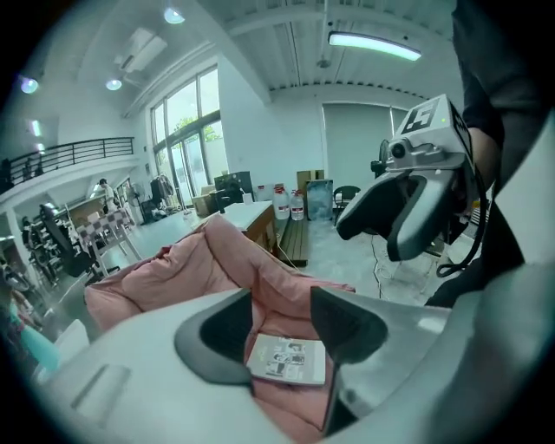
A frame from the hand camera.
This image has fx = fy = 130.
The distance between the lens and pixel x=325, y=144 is 2.42 metres.
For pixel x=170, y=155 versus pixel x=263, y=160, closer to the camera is pixel x=263, y=160.
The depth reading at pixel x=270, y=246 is 1.11 metres.
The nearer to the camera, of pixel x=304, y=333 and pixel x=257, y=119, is pixel x=304, y=333.
